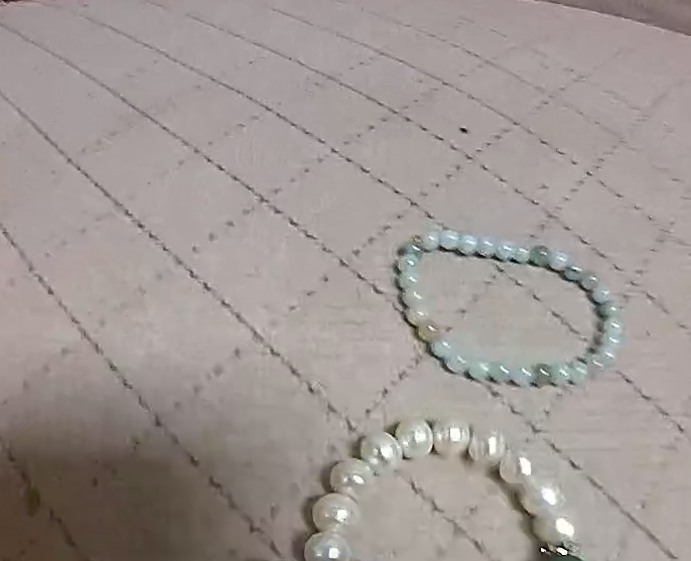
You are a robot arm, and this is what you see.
What distance is there between the spot at pixel column 57, row 208 and the spot at pixel column 245, row 494?
A. 1.082m B. 0.245m C. 0.117m D. 0.515m
C.
camera to the spot at pixel column 384, row 370 distance pls
A. 0.240m B. 0.152m
B.
Of the spot at pixel column 245, row 494 and the spot at pixel column 57, row 208, which is a longer way from the camera?
A. the spot at pixel column 57, row 208 B. the spot at pixel column 245, row 494
A.
